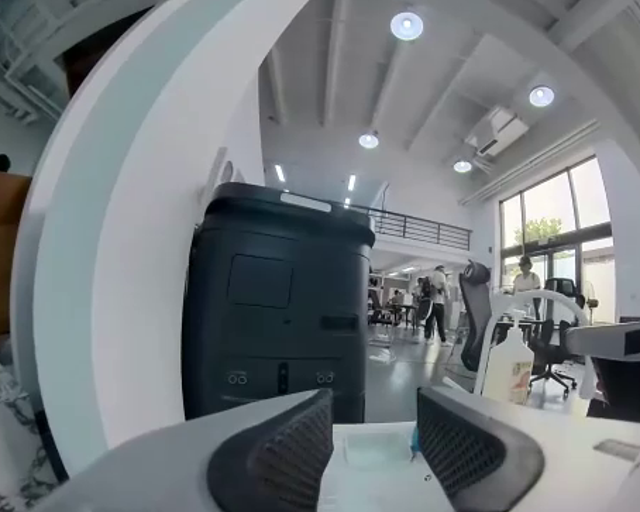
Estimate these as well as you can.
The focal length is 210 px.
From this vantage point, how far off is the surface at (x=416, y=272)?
Approx. 19.8 ft.
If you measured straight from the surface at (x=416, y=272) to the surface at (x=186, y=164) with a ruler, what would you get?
Approx. 21.3 ft.
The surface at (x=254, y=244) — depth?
Approx. 1.8 ft.
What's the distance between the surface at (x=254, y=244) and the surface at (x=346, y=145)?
Approx. 20.6 ft.
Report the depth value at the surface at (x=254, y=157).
Approx. 9.4 ft.
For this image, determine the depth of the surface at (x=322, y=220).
Approx. 1.9 ft.
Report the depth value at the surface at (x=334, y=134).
Approx. 19.1 ft.
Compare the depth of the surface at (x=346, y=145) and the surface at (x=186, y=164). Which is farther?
The surface at (x=346, y=145).
